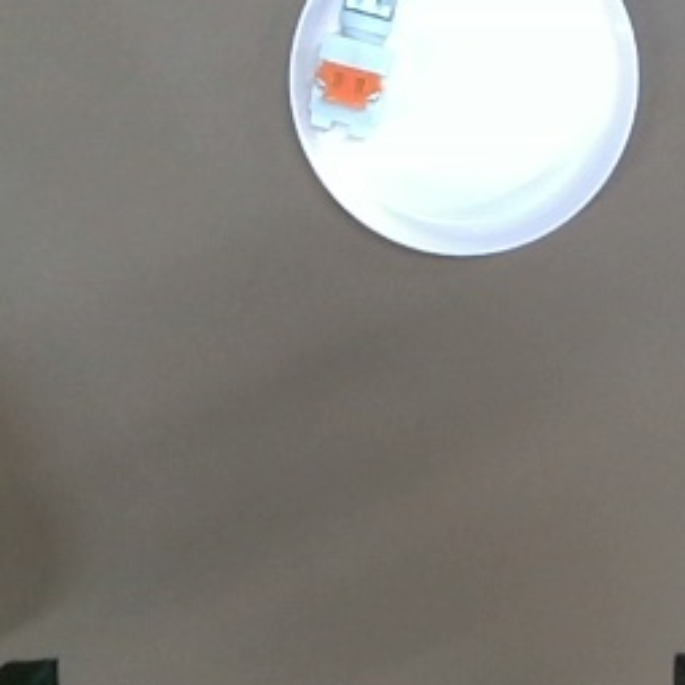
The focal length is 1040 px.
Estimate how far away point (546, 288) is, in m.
0.590
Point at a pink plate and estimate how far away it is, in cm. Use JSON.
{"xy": [498, 146], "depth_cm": 56.7}
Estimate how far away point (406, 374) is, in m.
0.603
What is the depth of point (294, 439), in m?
0.613
